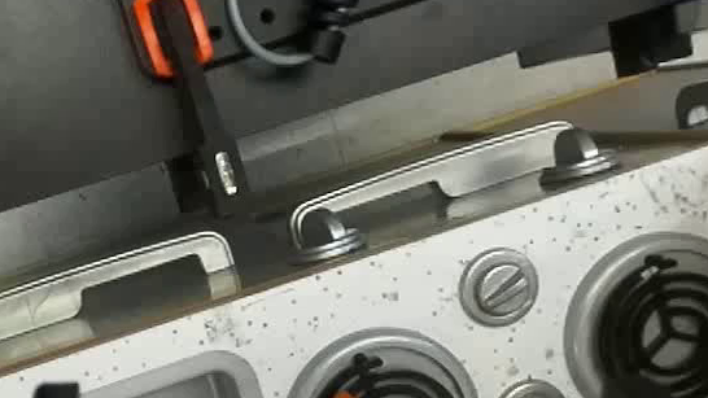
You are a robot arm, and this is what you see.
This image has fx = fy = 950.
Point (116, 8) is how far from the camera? 43.4cm
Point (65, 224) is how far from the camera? 110.7cm
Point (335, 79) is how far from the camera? 47.1cm
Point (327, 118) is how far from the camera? 118.6cm
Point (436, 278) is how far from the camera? 63.2cm
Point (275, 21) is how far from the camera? 45.2cm
